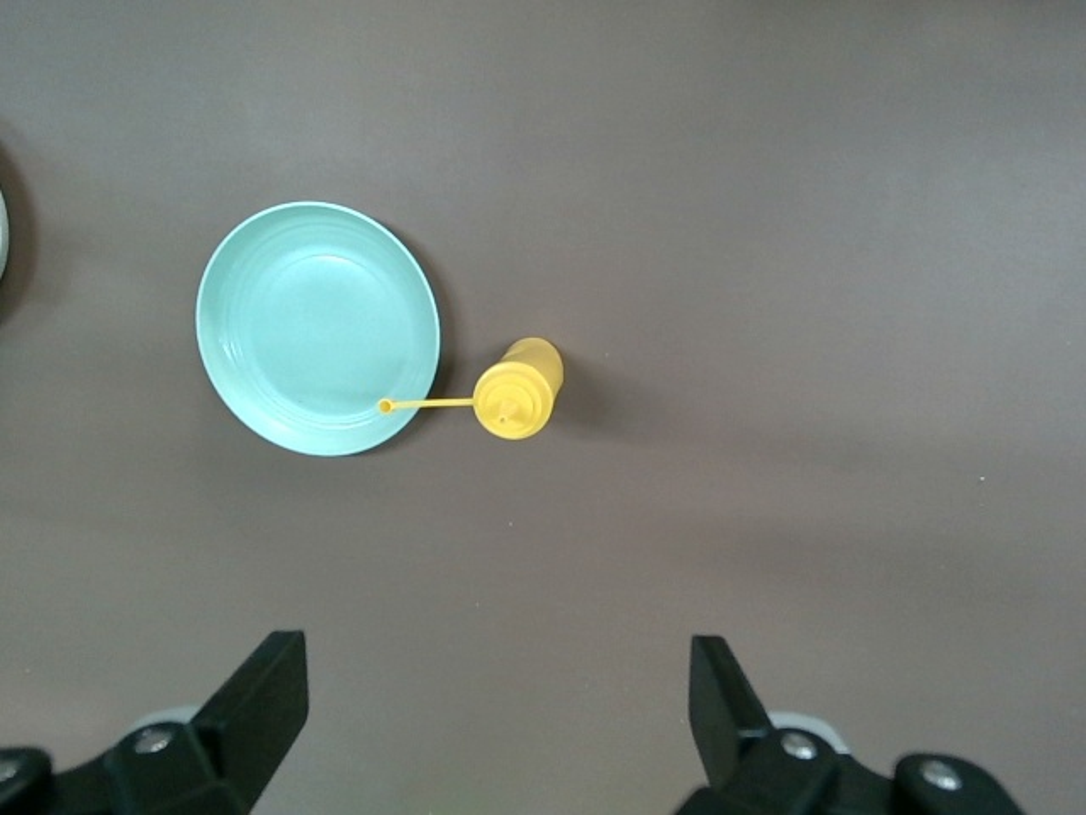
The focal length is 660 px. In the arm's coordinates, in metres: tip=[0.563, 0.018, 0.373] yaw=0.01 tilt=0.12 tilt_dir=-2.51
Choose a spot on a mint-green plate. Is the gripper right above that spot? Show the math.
Mint-green plate: pixel (314, 304)
Spot straight below the gripper: (574, 398)
Offset right in the picture: about -0.209 m
Offset up in the picture: about 0.076 m
Picture right, in the arm's axes = (cos(yaw), sin(yaw)) = (cos(0.01), sin(0.01)) = (1.000, 0.010)
Picture up, in the arm's axes = (-sin(yaw), cos(yaw)) = (-0.010, 1.000)
Move = offset right * picture right + offset up * picture up = -0.209 * (1.000, 0.010) + 0.076 * (-0.010, 1.000) = (-0.210, 0.074) m
Goal = tip + move = (0.563, 0.018) + (-0.210, 0.074) = (0.353, 0.092) m
Length of the move = sqrt((-0.210)^2 + 0.074^2) = 0.223 m
Lined up (within 0.02 m)? 0.223 >= 0.02, so no
